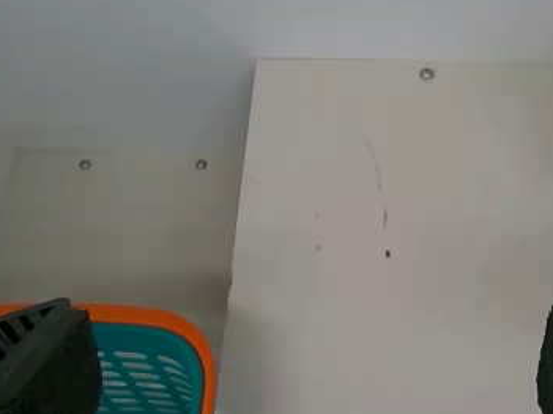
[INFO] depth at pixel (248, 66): 652 millimeters
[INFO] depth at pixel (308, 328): 469 millimeters
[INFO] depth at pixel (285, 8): 585 millimeters
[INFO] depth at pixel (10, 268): 707 millimeters
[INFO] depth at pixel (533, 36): 578 millimeters
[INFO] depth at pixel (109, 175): 765 millimeters
